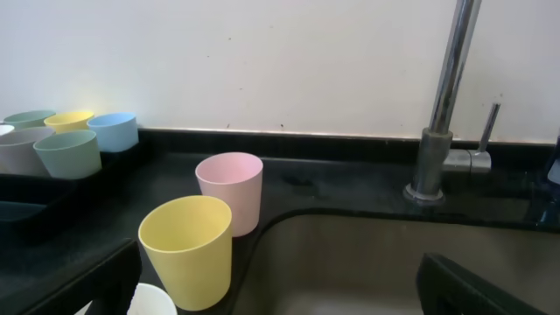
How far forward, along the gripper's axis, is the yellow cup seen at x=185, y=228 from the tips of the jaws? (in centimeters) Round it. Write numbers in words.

fourteen centimetres

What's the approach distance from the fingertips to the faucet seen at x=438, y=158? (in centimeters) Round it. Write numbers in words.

twenty-five centimetres

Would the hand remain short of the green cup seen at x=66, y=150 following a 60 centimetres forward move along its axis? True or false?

false

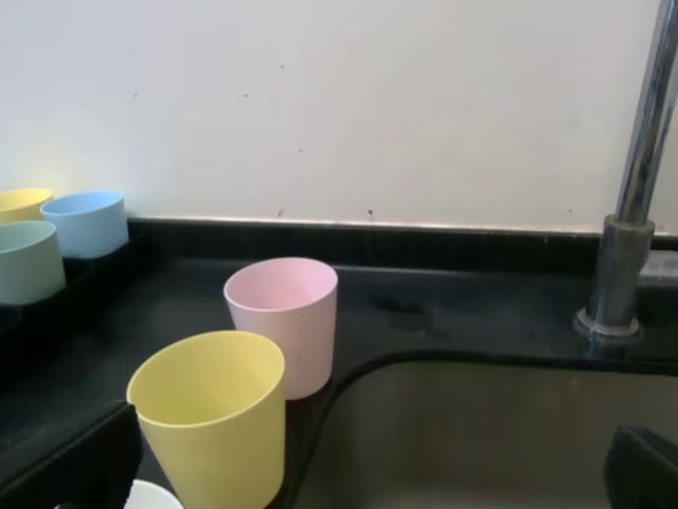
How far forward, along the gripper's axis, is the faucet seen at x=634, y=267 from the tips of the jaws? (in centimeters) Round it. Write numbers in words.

twenty-six centimetres

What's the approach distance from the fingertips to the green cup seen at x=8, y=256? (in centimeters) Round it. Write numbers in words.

twenty-six centimetres

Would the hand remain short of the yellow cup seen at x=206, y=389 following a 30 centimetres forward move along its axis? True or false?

false

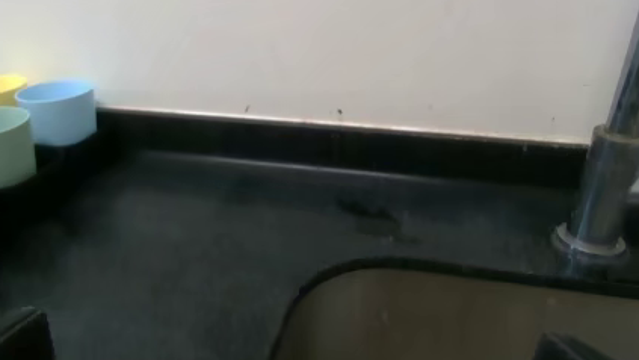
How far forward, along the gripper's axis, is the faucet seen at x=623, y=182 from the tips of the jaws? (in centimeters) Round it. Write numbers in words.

twenty-four centimetres

